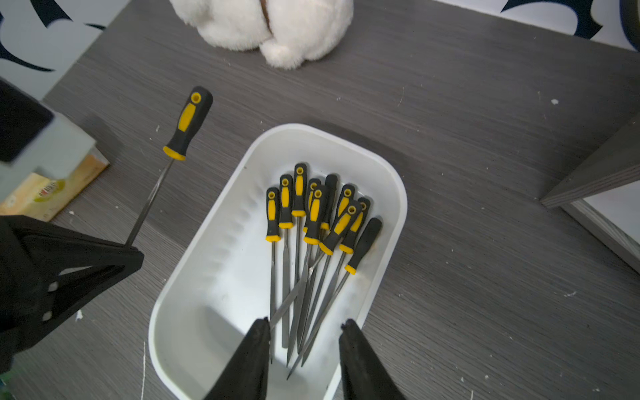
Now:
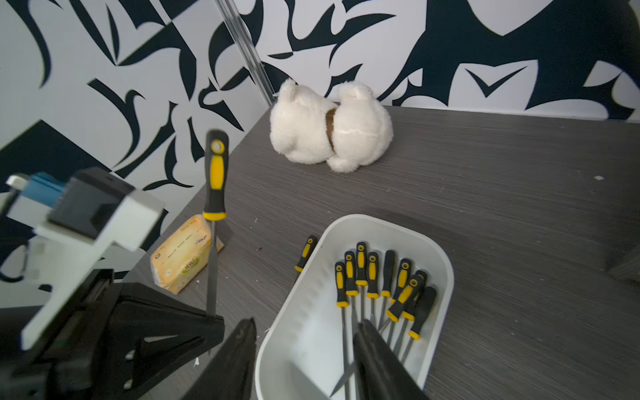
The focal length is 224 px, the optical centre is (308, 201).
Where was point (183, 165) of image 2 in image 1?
[21, 30]
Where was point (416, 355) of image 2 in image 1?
[351, 290]
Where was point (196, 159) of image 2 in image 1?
[47, 22]
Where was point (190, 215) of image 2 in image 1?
hidden
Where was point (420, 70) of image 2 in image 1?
out of view
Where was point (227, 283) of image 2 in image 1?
[119, 213]
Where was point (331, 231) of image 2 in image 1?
[259, 146]
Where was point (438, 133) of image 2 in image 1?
[404, 27]
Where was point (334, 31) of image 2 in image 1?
out of view
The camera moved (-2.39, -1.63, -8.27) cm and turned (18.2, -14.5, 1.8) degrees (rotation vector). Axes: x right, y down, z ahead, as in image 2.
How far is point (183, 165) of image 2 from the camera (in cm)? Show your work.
Match in image 1: (21, 30)
Lens distortion: small, but non-square pixels can throw off triangulation
Estimated depth ≈ 63.7 cm
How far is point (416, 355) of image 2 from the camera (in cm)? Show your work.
Match in image 1: (351, 290)
Lens distortion: small, but non-square pixels can throw off triangulation
Estimated depth ≈ 26.2 cm
